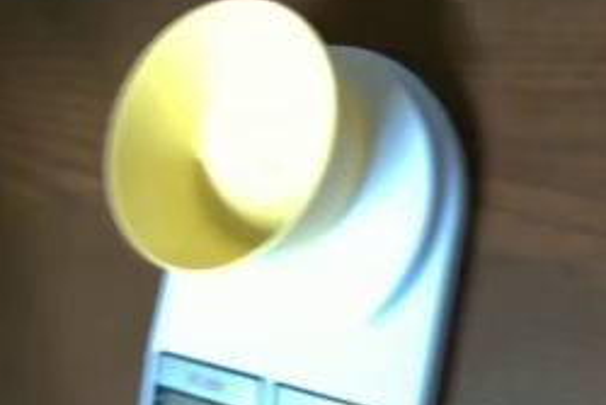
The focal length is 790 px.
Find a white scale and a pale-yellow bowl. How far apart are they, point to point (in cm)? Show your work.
White scale: pixel (296, 340), depth ≈ 35.8 cm
Pale-yellow bowl: pixel (231, 144), depth ≈ 37.8 cm
Gap across the image ≈ 9.7 cm
Depth gap = 37.8 − 35.8 = 2.0 cm
Distance = √(gap across the image² + depth gap²) = √(9.7² + 2.0²) = 9.9 cm
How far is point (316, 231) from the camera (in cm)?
32.7
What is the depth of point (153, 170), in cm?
36.5
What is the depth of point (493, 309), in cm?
34.4
